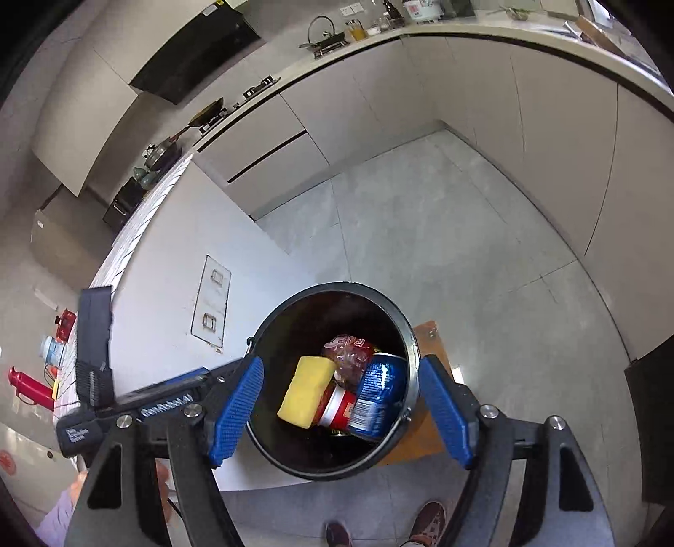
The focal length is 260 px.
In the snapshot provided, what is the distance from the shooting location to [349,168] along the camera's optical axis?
5.682 ft

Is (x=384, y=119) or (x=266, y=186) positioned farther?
(x=266, y=186)

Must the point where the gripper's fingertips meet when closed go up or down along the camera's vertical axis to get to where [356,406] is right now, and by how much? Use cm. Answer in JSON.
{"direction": "down", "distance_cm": 10.6}

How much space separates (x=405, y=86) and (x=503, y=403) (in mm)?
1751

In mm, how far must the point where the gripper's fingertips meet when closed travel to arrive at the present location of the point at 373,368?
194

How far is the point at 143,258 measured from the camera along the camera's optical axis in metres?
0.319

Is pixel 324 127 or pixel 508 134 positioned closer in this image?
pixel 508 134

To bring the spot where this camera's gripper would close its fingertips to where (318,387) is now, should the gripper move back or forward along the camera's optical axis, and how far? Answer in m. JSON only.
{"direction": "forward", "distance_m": 0.205}

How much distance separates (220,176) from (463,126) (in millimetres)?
1334

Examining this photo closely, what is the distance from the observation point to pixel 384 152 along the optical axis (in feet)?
5.374

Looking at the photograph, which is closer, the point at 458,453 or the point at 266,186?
the point at 458,453

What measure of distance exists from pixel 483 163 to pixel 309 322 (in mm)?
1387

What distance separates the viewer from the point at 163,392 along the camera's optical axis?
122 millimetres

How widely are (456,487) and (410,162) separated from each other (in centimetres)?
168.7

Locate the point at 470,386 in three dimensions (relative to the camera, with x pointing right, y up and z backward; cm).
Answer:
(44.5, -32.4, -74.2)

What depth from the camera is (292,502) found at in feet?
2.586

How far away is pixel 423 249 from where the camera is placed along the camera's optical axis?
1.109 meters

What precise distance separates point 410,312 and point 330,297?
2.383 feet

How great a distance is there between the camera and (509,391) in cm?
66.2

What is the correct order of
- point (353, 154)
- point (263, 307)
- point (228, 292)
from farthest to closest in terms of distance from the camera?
point (353, 154), point (263, 307), point (228, 292)

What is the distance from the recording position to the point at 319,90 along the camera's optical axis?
1.211 metres

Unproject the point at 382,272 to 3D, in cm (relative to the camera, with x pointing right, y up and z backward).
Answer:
(20.3, 8.2, -115.9)

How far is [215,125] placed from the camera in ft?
4.444

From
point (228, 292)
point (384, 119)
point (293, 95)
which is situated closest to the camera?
point (228, 292)

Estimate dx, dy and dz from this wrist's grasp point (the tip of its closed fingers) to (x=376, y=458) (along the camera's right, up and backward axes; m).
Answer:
(0.034, -0.115, -0.065)

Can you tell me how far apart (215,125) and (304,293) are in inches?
68.02

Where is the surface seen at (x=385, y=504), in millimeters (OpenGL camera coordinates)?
(167, -748, -658)
